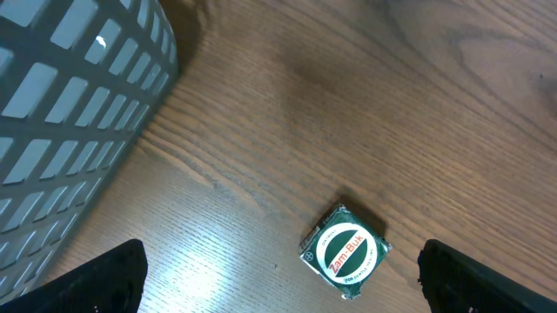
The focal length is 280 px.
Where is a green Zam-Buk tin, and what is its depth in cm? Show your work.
Position in the image: (343, 249)
Opposite edges: (315, 227), (370, 273)
Size in pixels = sqrt((370 - 315)**2 + (273 - 227)**2) = 72 px
Real size ~ 6.4 cm
Distance = focal length * real size / size in pixels = 280 * 6.4 / 72 = 24.9 cm
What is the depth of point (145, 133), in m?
0.289
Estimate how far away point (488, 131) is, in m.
0.294
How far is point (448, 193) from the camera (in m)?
0.292
